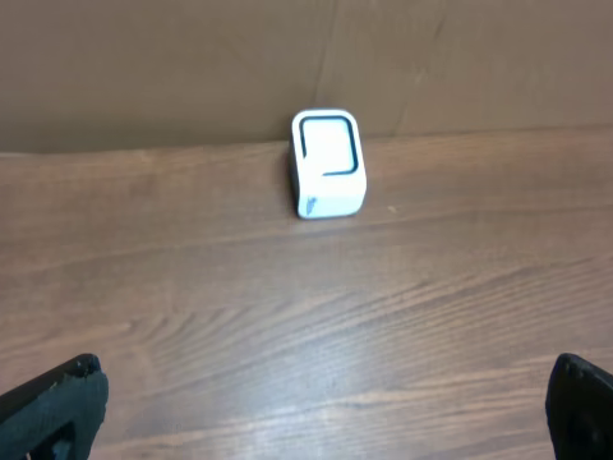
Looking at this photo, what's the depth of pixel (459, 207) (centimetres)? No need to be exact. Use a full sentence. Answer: The estimated depth of pixel (459, 207) from the camera is 62 cm.
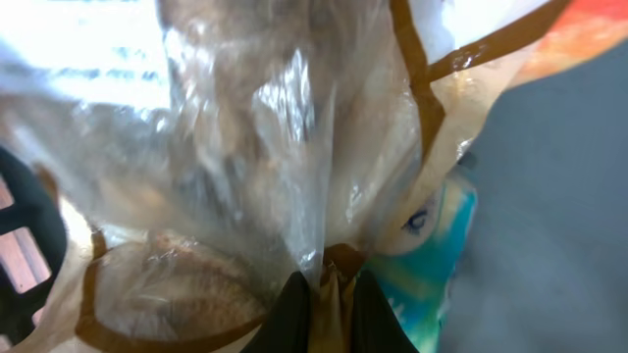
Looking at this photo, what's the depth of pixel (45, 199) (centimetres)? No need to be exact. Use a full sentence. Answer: The estimated depth of pixel (45, 199) from the camera is 14 cm.
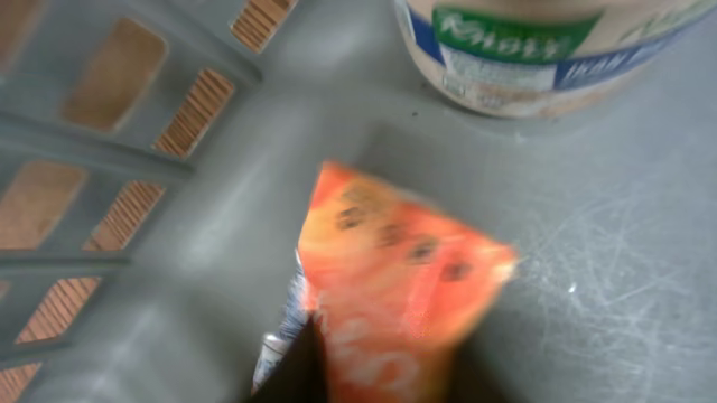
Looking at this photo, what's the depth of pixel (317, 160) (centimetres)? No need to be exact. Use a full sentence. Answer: The estimated depth of pixel (317, 160) from the camera is 12 cm.
